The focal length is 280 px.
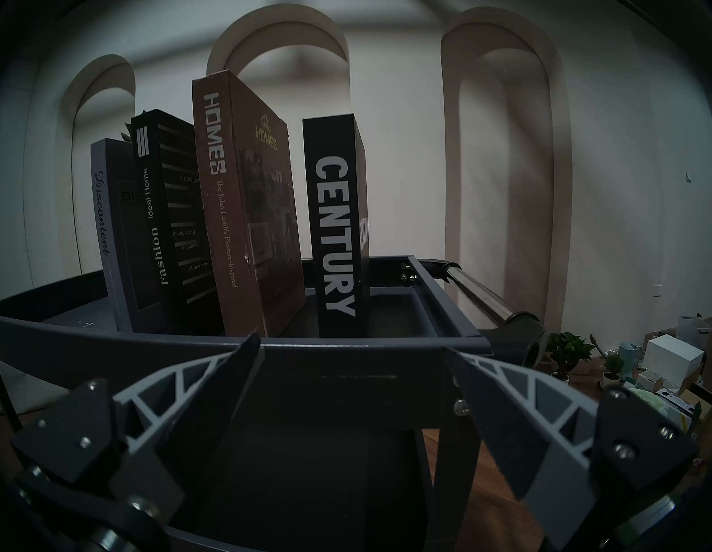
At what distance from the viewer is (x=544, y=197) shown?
1.644 metres

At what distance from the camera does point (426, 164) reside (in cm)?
143.7

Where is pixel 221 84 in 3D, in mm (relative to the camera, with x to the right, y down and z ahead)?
(-120, -171, 219)

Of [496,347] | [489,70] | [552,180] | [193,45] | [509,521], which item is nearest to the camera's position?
[496,347]

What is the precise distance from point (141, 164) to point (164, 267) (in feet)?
0.350

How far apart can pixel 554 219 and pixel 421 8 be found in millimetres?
1488

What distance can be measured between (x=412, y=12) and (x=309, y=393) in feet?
6.250

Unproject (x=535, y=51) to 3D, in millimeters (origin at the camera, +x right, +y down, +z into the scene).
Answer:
(1174, -1461, 1454)

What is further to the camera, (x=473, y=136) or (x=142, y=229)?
(x=473, y=136)

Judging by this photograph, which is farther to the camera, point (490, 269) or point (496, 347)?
point (490, 269)

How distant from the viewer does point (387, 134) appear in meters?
1.409

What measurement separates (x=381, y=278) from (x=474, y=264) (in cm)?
142.6

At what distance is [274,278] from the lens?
0.309 meters

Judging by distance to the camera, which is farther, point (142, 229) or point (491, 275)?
point (491, 275)

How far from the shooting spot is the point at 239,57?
4.862 feet

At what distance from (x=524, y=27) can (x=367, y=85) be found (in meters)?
1.112

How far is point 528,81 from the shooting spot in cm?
150.2

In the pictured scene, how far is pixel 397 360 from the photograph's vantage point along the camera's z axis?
156 mm

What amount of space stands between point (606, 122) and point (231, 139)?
7.114 ft

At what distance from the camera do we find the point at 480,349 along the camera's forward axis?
5.93 inches

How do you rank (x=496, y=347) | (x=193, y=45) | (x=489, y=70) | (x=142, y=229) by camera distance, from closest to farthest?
(x=496, y=347)
(x=142, y=229)
(x=193, y=45)
(x=489, y=70)

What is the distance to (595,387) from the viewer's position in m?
1.332

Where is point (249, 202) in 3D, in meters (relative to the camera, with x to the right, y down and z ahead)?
(-0.102, -0.070, 0.258)
